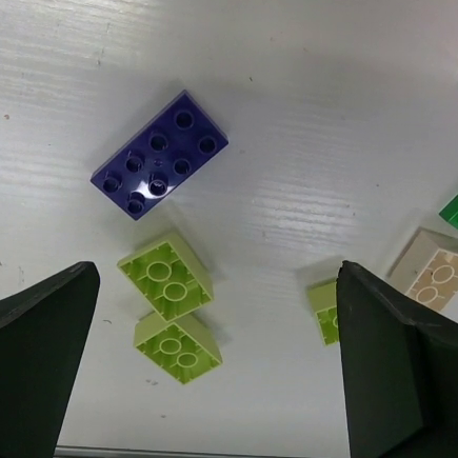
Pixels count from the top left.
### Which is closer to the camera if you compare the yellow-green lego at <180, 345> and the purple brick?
purple brick

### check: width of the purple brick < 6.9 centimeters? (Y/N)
Y

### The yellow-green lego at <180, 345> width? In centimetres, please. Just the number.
3.6

